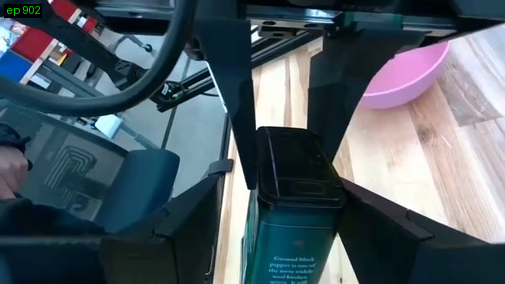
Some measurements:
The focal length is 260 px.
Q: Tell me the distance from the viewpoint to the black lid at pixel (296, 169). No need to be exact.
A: 10 centimetres.
